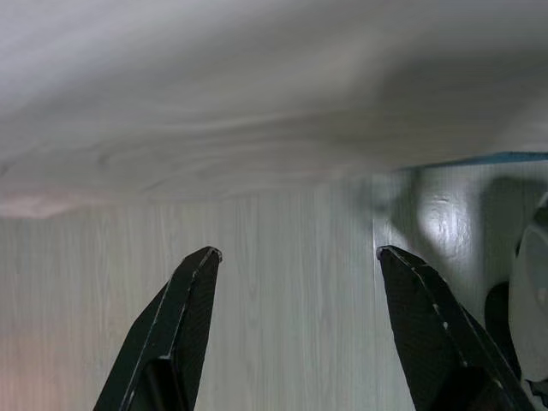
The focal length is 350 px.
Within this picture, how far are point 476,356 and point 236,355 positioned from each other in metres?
0.615

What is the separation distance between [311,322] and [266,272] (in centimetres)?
11.3

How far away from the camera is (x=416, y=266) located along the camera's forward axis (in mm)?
90

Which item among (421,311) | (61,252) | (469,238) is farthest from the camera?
(61,252)

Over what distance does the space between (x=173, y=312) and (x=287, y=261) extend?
1.757ft

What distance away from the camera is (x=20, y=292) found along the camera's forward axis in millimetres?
856

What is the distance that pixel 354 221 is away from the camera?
22.00 inches

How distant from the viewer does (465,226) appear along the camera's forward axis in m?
0.508

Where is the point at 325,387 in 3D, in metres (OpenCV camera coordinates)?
(0.079, 0.294, 0.558)

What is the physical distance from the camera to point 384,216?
54.4 cm

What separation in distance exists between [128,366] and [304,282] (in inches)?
21.17

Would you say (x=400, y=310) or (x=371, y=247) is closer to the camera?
(x=400, y=310)

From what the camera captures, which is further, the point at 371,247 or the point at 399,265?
the point at 371,247

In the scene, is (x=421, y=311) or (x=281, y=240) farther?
(x=281, y=240)

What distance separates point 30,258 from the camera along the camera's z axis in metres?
0.861

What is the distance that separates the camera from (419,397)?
0.080 m

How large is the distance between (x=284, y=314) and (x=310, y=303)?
0.052m

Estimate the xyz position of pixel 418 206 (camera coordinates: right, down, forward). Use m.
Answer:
(0.216, 0.004, 0.532)

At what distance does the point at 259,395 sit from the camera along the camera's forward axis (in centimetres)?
60.0

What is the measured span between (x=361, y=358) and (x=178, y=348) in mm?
537

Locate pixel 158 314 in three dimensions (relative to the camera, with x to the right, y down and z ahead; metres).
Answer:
(-0.025, 0.024, 0.075)

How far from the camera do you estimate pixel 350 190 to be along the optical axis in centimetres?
57.4

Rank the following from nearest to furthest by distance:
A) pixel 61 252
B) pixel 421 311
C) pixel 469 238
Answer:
pixel 421 311 → pixel 469 238 → pixel 61 252
